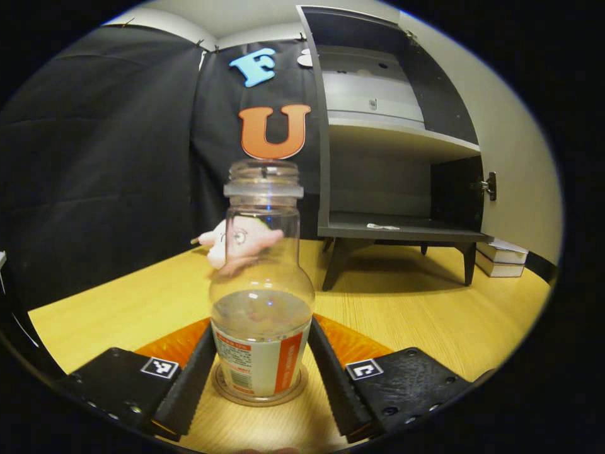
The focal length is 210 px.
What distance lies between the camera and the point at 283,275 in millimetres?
93

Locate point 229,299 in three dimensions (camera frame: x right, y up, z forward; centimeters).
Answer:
(-3.3, -3.9, 8.4)

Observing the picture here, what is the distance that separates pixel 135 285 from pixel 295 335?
1.194 feet

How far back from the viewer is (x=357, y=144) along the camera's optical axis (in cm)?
39.1

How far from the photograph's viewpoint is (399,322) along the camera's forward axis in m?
0.250

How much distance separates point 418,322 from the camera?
0.796 ft

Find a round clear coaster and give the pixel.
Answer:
[224, 388]

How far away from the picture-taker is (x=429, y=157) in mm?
417

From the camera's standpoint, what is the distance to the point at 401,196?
51.2 centimetres

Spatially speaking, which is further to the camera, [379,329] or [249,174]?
[379,329]

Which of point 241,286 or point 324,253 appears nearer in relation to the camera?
point 241,286

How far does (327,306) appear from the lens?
0.999 feet

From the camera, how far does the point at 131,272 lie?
0.514 meters

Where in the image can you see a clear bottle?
(260, 278)

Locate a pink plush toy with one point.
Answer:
(213, 243)

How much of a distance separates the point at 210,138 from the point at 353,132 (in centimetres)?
65.0

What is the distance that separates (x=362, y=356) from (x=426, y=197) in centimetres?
56.8

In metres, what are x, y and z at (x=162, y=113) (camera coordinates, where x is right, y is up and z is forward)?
(-0.514, 0.509, 0.518)

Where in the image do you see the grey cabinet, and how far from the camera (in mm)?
[393,230], 307 mm

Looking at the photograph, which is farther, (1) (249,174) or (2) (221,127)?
(2) (221,127)

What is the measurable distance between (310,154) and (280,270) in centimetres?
68.6
